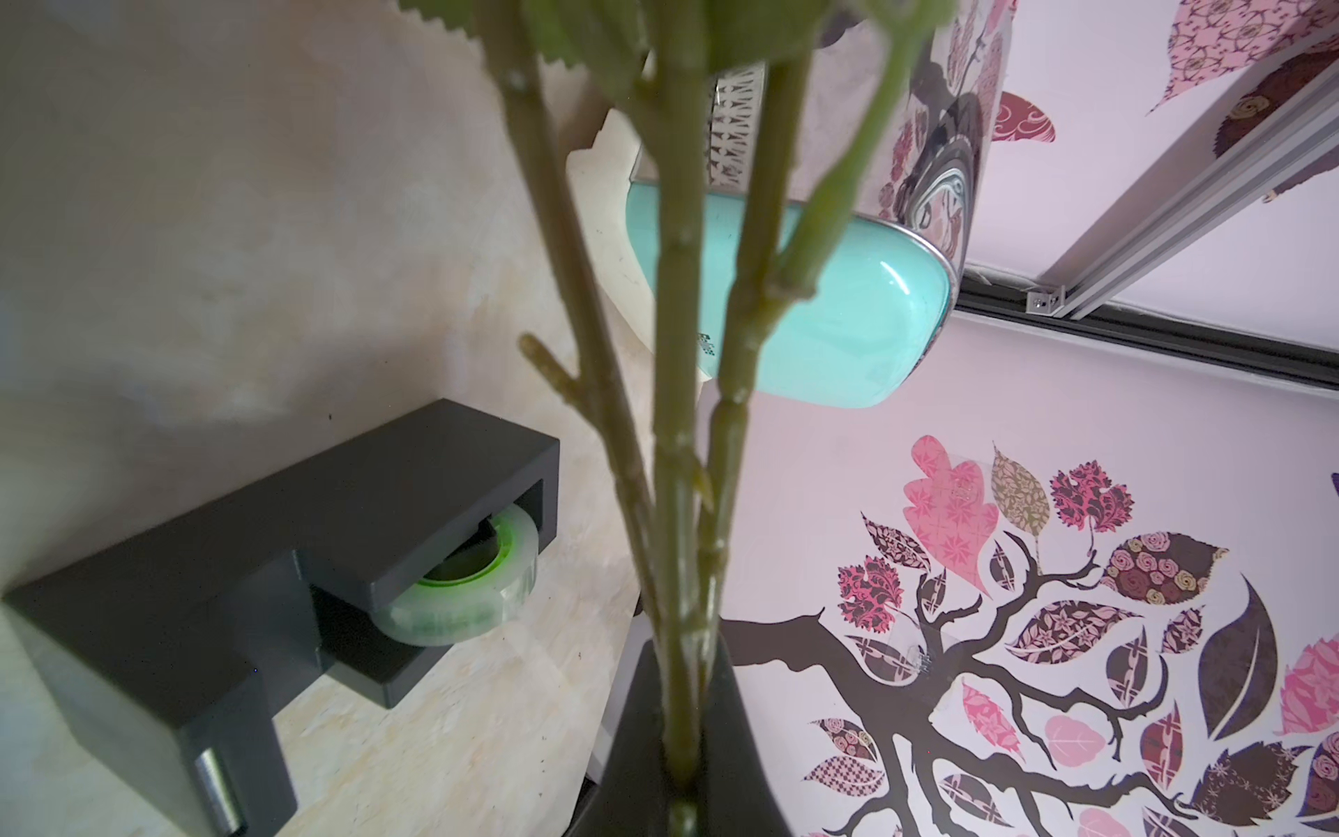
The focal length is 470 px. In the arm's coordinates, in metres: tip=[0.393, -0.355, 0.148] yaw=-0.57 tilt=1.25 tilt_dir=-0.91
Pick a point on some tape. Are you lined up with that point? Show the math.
Tape: pixel (443, 612)
Where the gripper would land, going straight down: (335, 532)
Error right in the image: about -0.001 m
Error up in the image: about -0.023 m
Image right, in the arm's axes = (cos(yaw), sin(yaw)) = (cos(-0.57), sin(-0.57)) = (0.842, -0.540)
Image up, in the arm's axes = (-sin(yaw), cos(yaw)) = (0.540, 0.842)
Move = error right * image right + error up * image up = -0.001 * (0.842, -0.540) + (-0.023) * (0.540, 0.842) = (-0.013, -0.019) m
Goal = tip + move = (0.393, -0.355) + (-0.013, -0.019) = (0.380, -0.374) m
Length of the move = sqrt((-0.013)^2 + (-0.019)^2) = 0.023 m
Lined up (within 0.02 m)? 0.023 >= 0.02, so no
